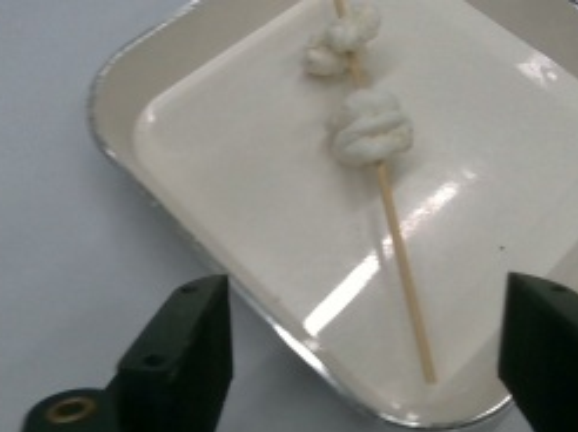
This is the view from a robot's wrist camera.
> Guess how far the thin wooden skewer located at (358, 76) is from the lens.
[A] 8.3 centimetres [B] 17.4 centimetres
B
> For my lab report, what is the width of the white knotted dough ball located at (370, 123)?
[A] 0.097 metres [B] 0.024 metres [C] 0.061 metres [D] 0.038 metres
B
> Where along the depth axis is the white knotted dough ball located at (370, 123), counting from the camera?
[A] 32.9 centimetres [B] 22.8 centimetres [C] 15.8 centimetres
C
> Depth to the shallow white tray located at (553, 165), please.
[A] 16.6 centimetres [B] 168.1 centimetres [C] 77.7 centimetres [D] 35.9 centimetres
A
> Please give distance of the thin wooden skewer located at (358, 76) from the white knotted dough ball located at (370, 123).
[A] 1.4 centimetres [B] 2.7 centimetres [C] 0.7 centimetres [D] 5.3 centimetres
B
